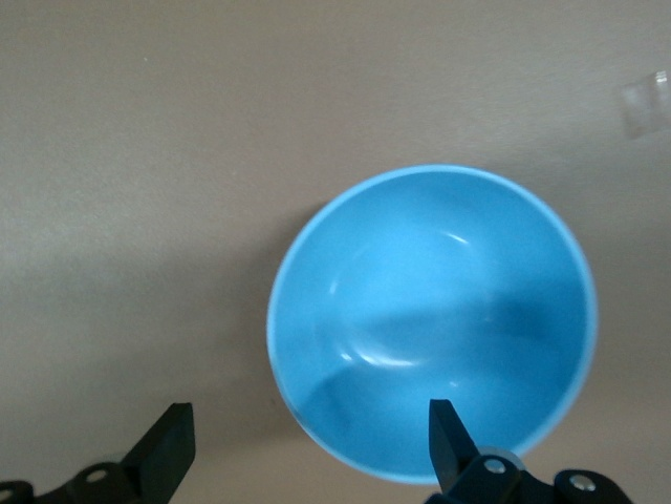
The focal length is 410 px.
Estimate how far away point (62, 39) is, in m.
0.20
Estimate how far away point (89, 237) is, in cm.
21.0
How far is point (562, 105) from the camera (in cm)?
20.5
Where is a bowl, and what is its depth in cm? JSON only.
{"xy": [432, 320], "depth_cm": 21.0}
